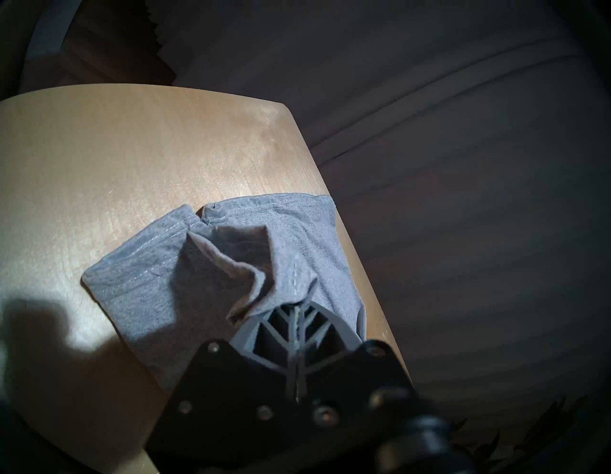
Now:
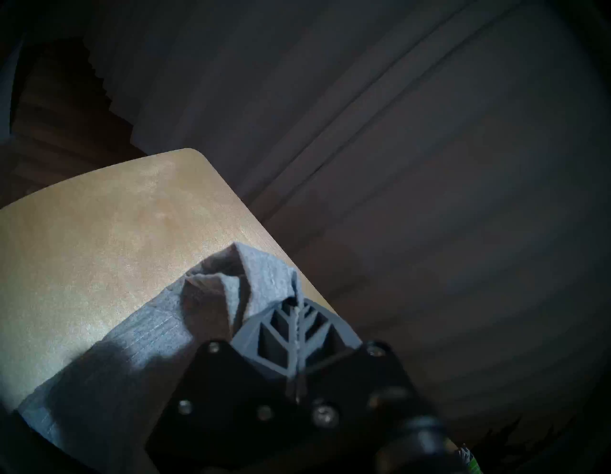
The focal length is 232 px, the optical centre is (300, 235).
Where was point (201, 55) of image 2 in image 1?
[266, 30]
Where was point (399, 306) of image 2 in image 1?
[380, 287]
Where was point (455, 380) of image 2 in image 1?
[413, 365]
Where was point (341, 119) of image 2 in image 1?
[373, 117]
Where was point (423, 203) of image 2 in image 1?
[421, 202]
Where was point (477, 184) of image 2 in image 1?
[467, 197]
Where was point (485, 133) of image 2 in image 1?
[484, 157]
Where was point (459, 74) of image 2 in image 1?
[475, 107]
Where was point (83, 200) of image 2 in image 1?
[236, 112]
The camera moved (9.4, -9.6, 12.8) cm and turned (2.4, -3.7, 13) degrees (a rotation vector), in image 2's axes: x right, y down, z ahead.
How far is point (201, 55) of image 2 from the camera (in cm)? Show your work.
In image 1: (266, 30)
Lens distortion: too large to triangulate
Depth by eye ≈ 73.8 cm
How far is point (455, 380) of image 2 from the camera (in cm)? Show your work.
In image 1: (413, 365)
Lens distortion: too large to triangulate
Depth by eye ≈ 92.1 cm
